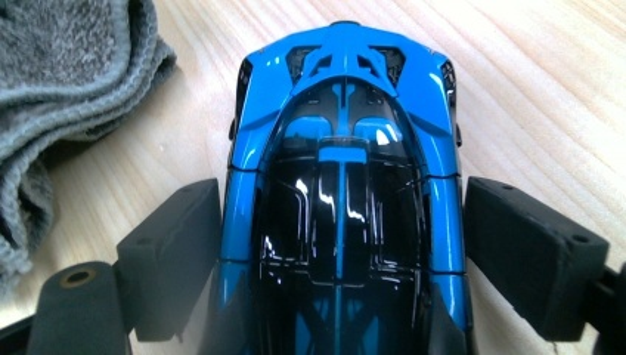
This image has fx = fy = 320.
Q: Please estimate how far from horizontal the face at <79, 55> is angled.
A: About 15°.
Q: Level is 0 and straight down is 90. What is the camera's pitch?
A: About 70°.
